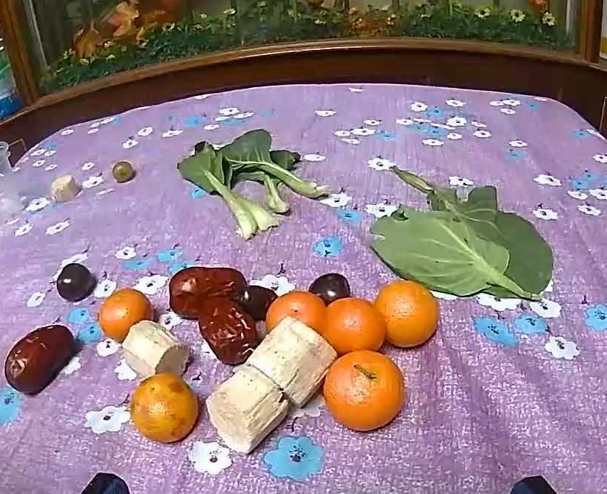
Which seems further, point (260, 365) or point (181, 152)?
point (181, 152)

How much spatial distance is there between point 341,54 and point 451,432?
4.011 ft

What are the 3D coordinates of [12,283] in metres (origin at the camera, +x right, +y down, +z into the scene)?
(-0.260, 0.019, 0.349)

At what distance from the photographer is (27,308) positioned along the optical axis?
0.314 metres

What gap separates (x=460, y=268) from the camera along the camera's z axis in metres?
0.279

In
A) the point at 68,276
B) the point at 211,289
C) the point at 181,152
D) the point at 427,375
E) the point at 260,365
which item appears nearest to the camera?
the point at 260,365

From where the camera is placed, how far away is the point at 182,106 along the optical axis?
694mm

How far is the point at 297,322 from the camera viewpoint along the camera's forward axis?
21.2 centimetres

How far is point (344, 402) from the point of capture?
18.8 centimetres

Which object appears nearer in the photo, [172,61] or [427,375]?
[427,375]

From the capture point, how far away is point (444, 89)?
25.64 inches

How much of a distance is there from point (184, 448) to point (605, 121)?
4.842ft

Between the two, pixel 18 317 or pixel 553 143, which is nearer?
pixel 18 317

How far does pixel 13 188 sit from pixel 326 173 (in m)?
0.368

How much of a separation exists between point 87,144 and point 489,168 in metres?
0.552

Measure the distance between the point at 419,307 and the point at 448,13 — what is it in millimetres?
1288

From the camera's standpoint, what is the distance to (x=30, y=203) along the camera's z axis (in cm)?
49.2

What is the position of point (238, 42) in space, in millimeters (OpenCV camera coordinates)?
(-198, -636, 1296)

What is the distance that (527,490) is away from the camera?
0.080m

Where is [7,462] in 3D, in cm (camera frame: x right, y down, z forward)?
(-16.8, 10.9, 19.4)

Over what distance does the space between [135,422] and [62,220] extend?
315mm

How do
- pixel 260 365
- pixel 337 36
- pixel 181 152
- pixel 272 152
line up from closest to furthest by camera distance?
pixel 260 365, pixel 272 152, pixel 181 152, pixel 337 36

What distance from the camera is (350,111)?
0.587m
